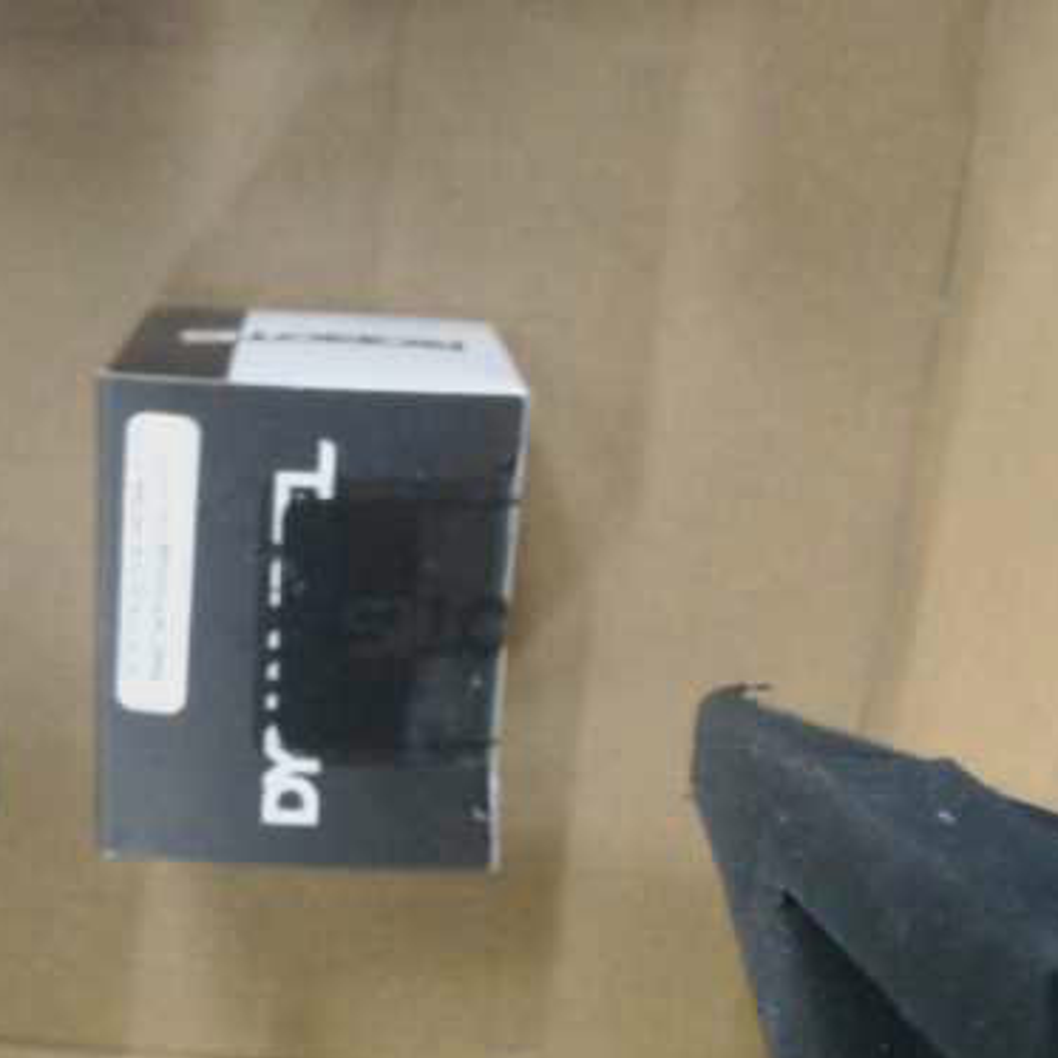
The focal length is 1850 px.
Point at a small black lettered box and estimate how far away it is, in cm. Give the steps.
Location: (313, 469)
Edges: (101, 580), (509, 596)
Apparent span = sqrt((509 - 101)^2 + (596 - 580)^2) = 408 px
Actual span: about 4.6 cm
Distance from the camera = focal length * actual span / apparent span = 1850 * 4.6 / 408 = 20.9 cm
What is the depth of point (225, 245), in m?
0.250
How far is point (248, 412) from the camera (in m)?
0.202
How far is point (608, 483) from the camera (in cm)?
25.8
